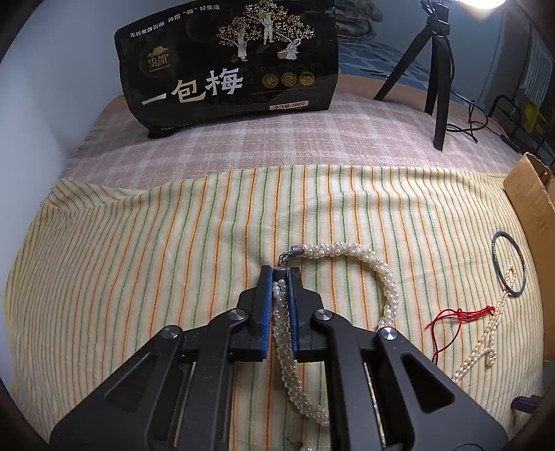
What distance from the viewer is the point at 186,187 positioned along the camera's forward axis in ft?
0.507

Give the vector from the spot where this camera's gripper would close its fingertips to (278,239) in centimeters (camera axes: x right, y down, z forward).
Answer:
(0.0, -2.2, 0.2)

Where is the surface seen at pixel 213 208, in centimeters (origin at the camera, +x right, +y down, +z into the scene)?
(-4.6, -0.8, 14.6)

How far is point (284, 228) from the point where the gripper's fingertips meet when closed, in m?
0.030

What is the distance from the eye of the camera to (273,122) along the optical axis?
0.705ft

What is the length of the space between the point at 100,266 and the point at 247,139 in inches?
6.82

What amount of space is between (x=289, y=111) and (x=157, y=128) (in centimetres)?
15.8

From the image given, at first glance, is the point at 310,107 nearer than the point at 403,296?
No

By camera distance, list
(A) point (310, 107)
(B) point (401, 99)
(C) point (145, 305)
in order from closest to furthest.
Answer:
(C) point (145, 305) < (A) point (310, 107) < (B) point (401, 99)

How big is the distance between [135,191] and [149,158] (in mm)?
49

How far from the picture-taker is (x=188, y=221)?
0.459 feet

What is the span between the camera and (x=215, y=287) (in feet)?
0.380

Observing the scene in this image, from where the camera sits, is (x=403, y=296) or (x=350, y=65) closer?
(x=403, y=296)

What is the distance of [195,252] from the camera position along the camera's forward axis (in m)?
0.128

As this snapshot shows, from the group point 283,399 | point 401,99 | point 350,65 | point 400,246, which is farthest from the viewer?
point 350,65

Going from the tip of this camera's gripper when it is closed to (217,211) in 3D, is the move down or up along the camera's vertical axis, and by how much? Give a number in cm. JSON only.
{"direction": "up", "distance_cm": 4.0}

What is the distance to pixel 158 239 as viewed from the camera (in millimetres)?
131

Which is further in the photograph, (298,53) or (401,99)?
(401,99)

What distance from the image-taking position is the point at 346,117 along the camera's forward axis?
0.224m

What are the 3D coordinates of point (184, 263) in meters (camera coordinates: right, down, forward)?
(-0.059, 0.028, 0.123)

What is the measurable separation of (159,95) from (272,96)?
0.408 ft

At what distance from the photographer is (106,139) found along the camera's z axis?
22.4 centimetres

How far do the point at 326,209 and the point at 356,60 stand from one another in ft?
2.058

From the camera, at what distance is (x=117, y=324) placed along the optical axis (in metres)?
0.096

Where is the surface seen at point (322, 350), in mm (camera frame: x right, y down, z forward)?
(16, 46, 64)

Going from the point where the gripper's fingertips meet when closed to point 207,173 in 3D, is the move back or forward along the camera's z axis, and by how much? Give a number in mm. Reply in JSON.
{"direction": "forward", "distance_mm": 39}

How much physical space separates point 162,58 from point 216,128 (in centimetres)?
10.4
